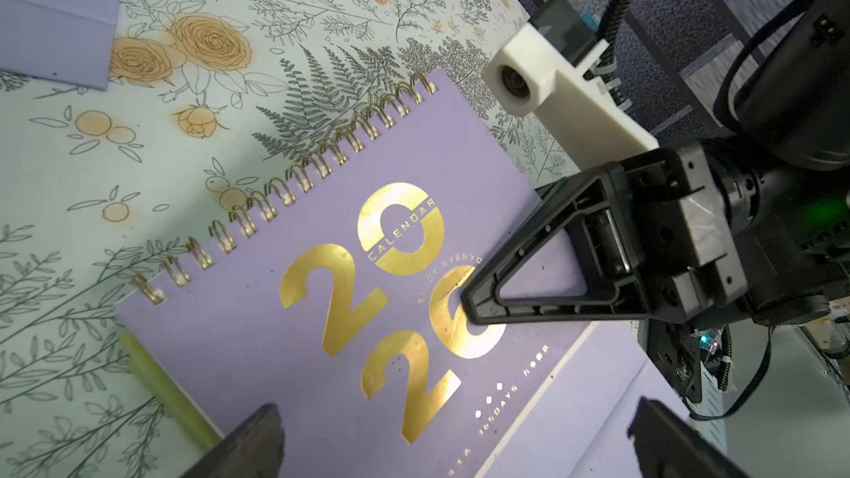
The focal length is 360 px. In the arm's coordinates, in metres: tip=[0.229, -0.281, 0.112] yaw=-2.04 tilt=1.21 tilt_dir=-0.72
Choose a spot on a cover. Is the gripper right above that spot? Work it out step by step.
Cover: pixel (326, 338)
Going straight down, the gripper lands at: (364, 445)
Error right in the image: about -0.024 m
Error up in the image: about 0.030 m
Image right, in the arm's axes = (cos(yaw), sin(yaw)) = (cos(-2.04), sin(-2.04)) = (-0.452, -0.892)
Image up, in the arm's axes = (-sin(yaw), cos(yaw)) = (0.892, -0.452)
Move = error right * image right + error up * image up = -0.024 * (-0.452, -0.892) + 0.030 * (0.892, -0.452) = (0.038, 0.008) m
Goal = tip + move = (0.229, -0.281) + (0.038, 0.008) = (0.267, -0.273) m
Distance to move = sqrt(0.038^2 + 0.008^2) = 0.039 m
Lined up (within 0.02 m)? 0.039 >= 0.02, so no
